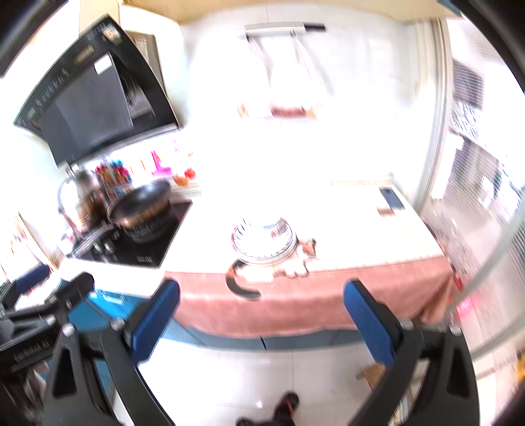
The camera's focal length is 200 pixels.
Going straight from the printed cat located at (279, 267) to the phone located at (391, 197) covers 60 centimetres.
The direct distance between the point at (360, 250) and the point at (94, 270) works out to 103 centimetres.
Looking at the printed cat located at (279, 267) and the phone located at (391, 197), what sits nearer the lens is the printed cat.
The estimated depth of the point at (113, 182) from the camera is 94 centimetres.
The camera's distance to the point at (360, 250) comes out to 58 centimetres.
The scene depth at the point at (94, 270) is 63 centimetres.
